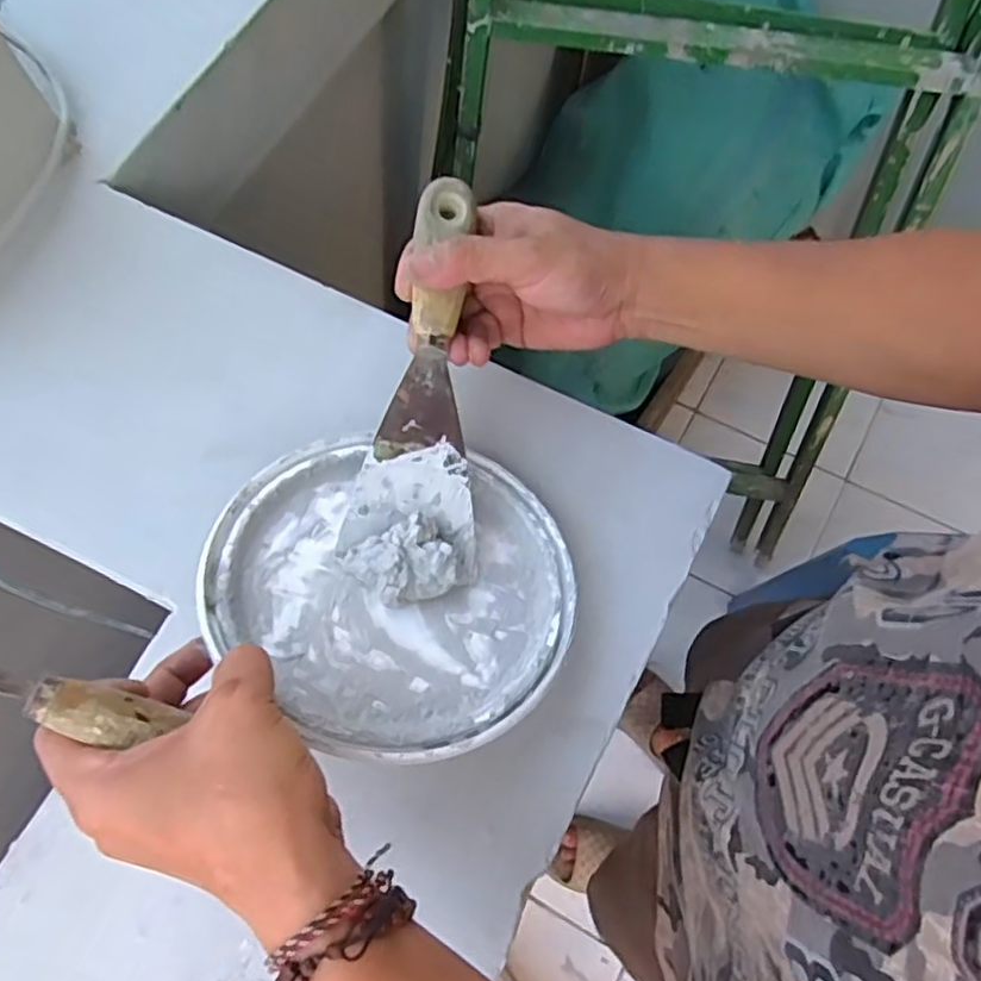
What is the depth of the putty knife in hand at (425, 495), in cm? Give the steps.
Opposite edges: (427, 185), (427, 603)
Real span ~ 20.8 cm
Span in pixels = 603 - 185 = 418 px
Focal length ~ 750 px
Distance from the camera = focal length * real span / span in pixels = 750 * 20.8 / 418 = 37.3 cm
